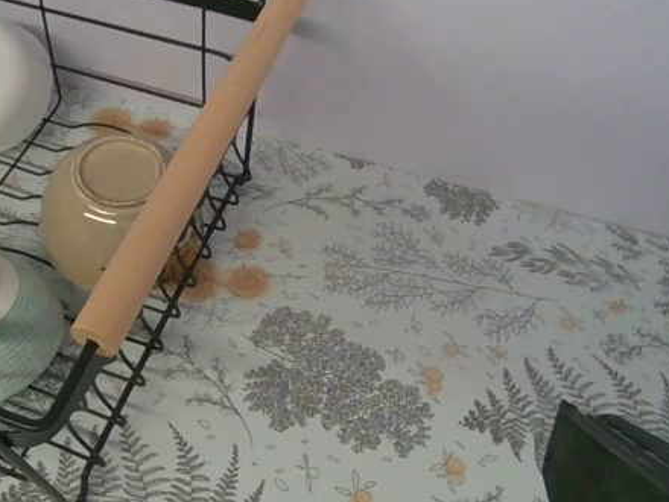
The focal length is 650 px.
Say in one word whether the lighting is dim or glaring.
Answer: Dim
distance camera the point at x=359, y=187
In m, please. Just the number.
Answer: 0.54
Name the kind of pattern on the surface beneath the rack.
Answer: Plants and flowers
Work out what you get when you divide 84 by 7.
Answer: 84 divided by 7 is 12.
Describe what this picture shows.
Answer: A black wire rack with a wooden bar holds upturned bowls on a surface printed with grey plants and orange flowers, next to a plain pale wall.
